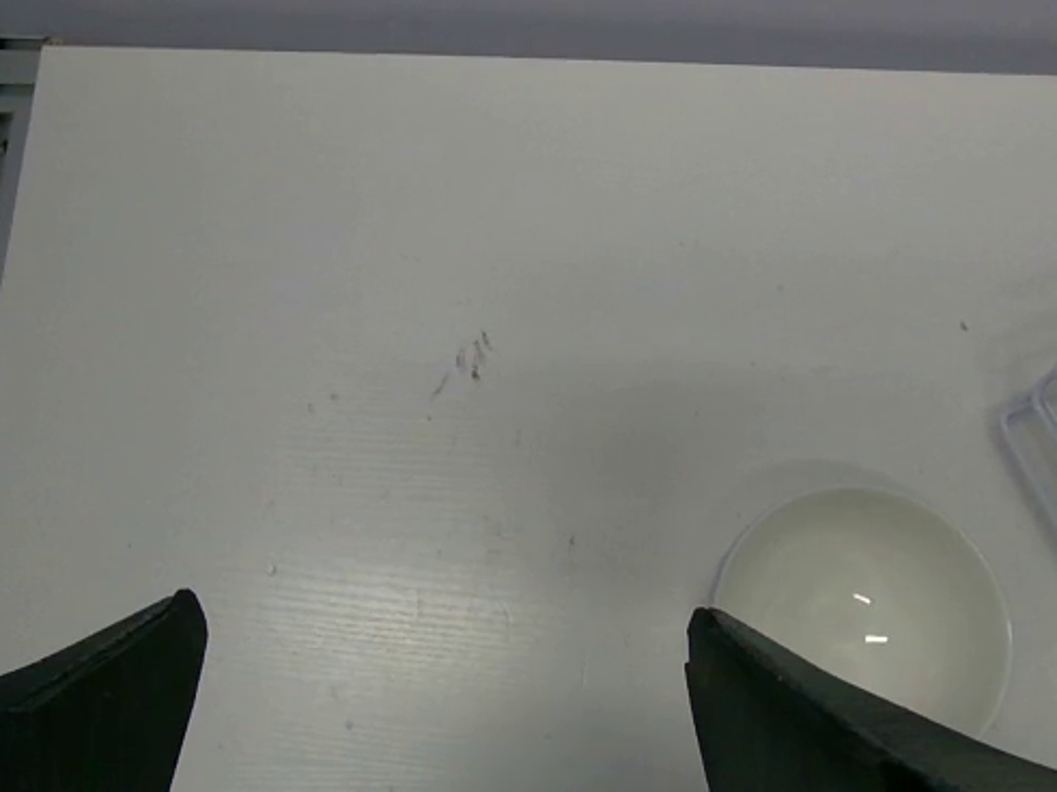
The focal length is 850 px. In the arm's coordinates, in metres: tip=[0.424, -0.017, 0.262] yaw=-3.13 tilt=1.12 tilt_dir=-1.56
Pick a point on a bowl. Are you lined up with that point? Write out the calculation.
Bowl: at (860, 580)
Going straight down, the gripper lands at: (467, 686)
Offset right in the picture ≈ 0.185 m
Offset up in the picture ≈ 0.051 m
Picture right, in the arm's axes = (cos(yaw), sin(yaw)) = (cos(-3.13), sin(-3.13)) = (-1.000, -0.012)
Picture up, in the arm's axes = (-sin(yaw), cos(yaw)) = (0.012, -1.000)
Move = offset right * picture right + offset up * picture up = 0.185 * (-1.000, -0.012) + 0.051 * (0.012, -1.000) = (-0.184, -0.053) m
Target = tip + move = (0.424, -0.017) + (-0.184, -0.053) = (0.240, -0.070) m
Length of the move = sqrt((-0.184)^2 + (-0.053)^2) = 0.191 m
Lined up (within 0.02 m)? 0.191 >= 0.02, so no
